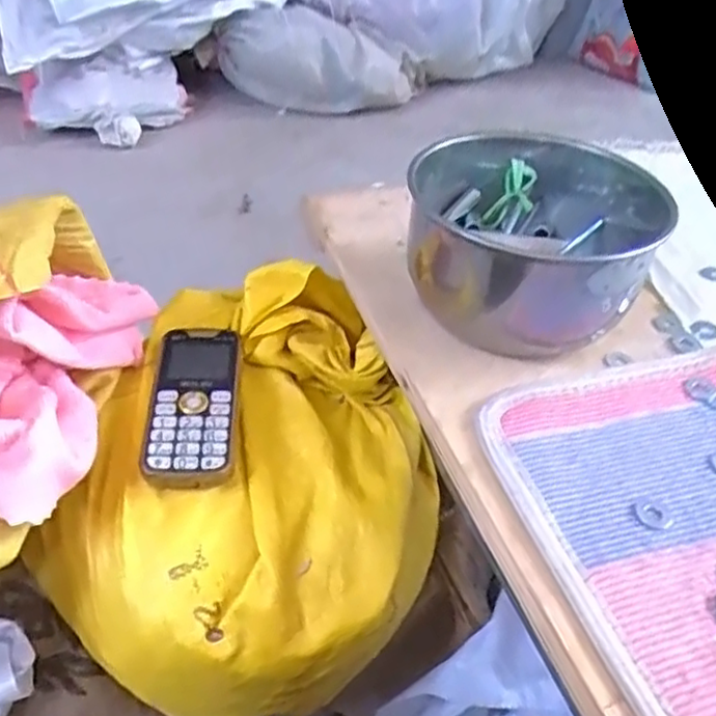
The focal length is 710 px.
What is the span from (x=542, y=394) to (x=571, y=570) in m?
0.12

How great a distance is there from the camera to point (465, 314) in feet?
1.56

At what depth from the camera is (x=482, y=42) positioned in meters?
2.54

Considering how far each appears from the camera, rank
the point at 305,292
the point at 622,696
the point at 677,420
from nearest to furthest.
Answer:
the point at 622,696 < the point at 677,420 < the point at 305,292

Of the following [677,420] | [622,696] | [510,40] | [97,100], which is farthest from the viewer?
[510,40]

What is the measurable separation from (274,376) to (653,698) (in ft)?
1.04

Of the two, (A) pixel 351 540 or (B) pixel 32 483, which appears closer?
(B) pixel 32 483

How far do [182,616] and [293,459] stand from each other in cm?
12.1

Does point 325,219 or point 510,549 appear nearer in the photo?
point 510,549

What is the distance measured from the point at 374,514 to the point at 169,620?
0.14 m

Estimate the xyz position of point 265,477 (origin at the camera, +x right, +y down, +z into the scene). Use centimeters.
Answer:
(-6.1, 7.9, 46.6)

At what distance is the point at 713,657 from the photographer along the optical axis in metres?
0.32

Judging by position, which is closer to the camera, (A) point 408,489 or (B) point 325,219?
(A) point 408,489

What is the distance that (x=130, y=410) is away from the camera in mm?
492

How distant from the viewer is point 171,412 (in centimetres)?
46.6

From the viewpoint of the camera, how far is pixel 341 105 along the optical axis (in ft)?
7.12

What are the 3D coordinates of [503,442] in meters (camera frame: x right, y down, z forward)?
(0.083, 0.048, 0.406)

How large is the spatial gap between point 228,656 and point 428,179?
13.19 inches

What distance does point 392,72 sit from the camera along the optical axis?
99.06 inches

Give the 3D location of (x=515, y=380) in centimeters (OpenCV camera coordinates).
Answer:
(9.9, 1.4, 45.0)

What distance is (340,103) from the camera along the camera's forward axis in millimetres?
2166

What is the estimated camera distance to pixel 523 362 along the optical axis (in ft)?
1.51

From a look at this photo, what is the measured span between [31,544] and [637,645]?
36.8 cm
